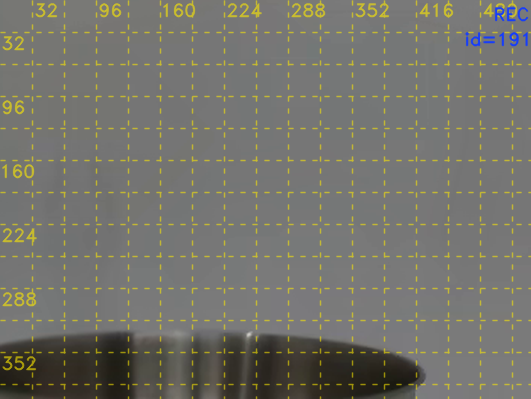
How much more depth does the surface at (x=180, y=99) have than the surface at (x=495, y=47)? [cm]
12 centimeters
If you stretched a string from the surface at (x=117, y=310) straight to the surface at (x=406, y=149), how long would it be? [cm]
30 centimeters
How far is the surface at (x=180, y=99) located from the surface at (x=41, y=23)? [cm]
16 centimeters
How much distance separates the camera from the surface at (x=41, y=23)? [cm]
84 centimeters
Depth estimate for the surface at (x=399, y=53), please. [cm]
70 centimeters
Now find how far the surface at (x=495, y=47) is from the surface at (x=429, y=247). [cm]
16 centimeters
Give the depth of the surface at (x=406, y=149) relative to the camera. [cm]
70 centimeters
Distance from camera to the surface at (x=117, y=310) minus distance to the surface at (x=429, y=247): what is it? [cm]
13 centimeters
